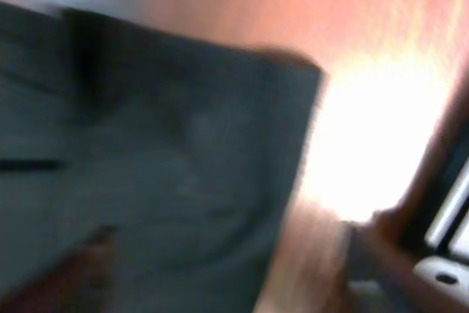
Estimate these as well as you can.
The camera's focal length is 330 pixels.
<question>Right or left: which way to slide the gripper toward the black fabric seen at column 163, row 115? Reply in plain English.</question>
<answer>Relative to the gripper, the black fabric seen at column 163, row 115 is on the left.</answer>
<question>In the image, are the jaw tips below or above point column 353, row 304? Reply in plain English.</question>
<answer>The jaw tips appear above point column 353, row 304 in the image.</answer>
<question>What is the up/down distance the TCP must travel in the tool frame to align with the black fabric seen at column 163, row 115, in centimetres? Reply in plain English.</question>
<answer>To line the gripper up with the black fabric seen at column 163, row 115 in its own frame, it must move 0.4 centimetres up.</answer>
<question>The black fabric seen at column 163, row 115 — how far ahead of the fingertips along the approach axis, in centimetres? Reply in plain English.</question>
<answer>The approach-axis offset between the TCP and the black fabric seen at column 163, row 115 is 9.3 centimetres.</answer>
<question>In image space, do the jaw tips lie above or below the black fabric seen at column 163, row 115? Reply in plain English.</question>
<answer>In the photo, the jaw tips are below the black fabric seen at column 163, row 115.</answer>
